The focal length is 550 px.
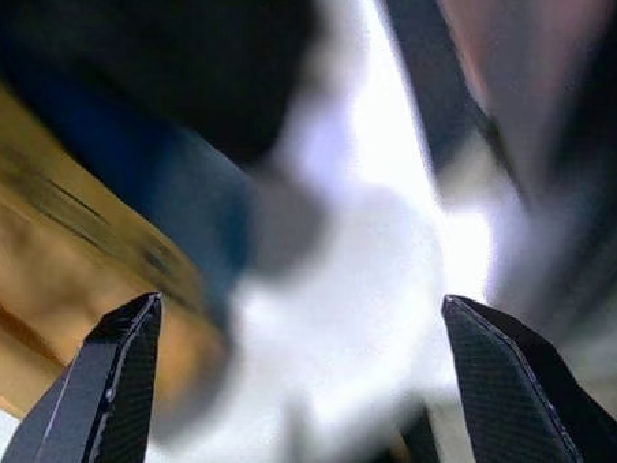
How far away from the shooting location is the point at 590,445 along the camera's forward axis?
7.4 centimetres

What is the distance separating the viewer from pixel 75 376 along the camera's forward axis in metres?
0.080

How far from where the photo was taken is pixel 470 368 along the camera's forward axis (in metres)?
0.108

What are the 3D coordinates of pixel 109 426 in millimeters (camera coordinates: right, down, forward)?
(-28, 28, 76)

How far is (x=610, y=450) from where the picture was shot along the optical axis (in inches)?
2.92

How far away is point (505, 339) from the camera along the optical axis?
93 millimetres

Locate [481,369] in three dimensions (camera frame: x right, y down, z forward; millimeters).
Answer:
(31, 25, 102)

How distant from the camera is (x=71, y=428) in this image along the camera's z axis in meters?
0.072

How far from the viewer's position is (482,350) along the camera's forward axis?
0.331ft

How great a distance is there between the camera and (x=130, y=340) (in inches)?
3.48

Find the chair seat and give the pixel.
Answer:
[354, 357]
